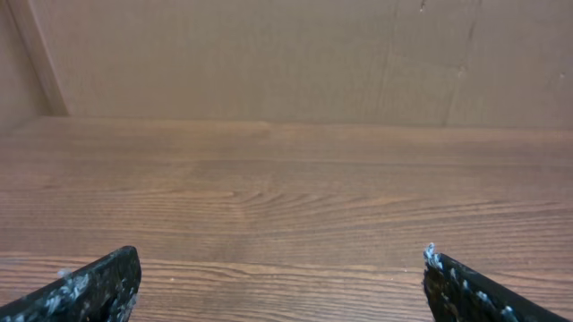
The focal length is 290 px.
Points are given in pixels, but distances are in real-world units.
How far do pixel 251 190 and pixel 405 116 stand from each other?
0.385 meters

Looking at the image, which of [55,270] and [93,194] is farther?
[93,194]

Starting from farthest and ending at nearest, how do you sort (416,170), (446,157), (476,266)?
(446,157) > (416,170) > (476,266)

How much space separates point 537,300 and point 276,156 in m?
0.366

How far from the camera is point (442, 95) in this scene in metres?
0.587

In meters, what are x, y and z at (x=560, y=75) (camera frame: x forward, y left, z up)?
(0.559, -0.528, 0.167)

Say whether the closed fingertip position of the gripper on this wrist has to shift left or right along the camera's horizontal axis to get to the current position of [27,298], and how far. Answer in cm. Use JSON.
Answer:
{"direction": "left", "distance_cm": 5.4}

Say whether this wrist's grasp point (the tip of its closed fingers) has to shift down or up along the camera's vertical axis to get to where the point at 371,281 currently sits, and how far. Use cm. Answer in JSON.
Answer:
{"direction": "down", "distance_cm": 8.4}

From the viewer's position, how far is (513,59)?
54.8 cm

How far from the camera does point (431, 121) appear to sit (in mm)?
614

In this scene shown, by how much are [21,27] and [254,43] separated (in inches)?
17.74

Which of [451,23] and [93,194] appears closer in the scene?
[93,194]

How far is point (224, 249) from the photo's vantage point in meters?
0.316

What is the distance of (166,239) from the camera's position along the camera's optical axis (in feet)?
1.074

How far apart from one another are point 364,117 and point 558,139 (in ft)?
1.216

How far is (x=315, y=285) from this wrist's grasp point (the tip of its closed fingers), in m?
0.204

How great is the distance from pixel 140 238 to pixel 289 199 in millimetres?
186

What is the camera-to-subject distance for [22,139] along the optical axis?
53.9 cm

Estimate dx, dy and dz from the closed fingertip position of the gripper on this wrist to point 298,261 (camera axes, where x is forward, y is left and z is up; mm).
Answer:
(208, -12, -71)

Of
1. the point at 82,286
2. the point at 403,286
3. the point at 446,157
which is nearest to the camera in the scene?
the point at 82,286

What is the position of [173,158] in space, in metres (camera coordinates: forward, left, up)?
(0.483, 0.190, 0.005)

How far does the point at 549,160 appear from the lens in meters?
0.488

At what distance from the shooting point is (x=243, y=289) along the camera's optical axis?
0.274 metres

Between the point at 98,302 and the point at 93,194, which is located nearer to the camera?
the point at 98,302

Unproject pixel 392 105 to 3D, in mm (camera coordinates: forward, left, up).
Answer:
(602, -218, 115)

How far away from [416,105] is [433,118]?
4.9 cm

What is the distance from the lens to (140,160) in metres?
0.476
